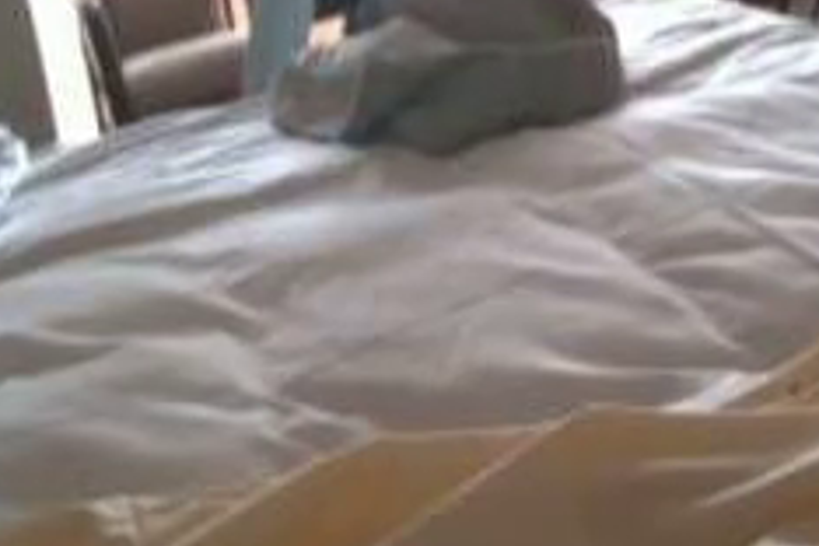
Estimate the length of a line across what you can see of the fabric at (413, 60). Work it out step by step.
True size ≈ 45.5 cm
Endpoints: (273, 98), (601, 11)
Size in pixels = √((601 - 273)² + (98 - 11)²) = 339 px
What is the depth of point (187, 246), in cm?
109.0
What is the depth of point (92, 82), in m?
3.43
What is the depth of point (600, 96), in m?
1.28
